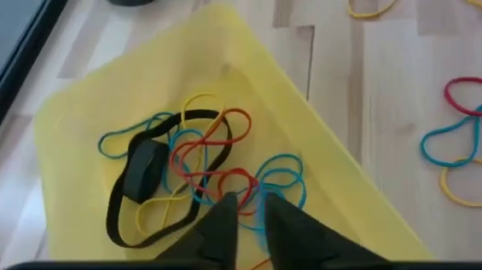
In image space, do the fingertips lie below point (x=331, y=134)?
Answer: yes
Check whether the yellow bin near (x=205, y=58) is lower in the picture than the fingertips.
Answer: no
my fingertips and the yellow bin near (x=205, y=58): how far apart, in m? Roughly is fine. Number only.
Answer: 0.19
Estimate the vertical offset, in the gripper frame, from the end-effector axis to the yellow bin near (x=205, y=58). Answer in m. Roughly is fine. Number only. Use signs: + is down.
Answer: -0.05
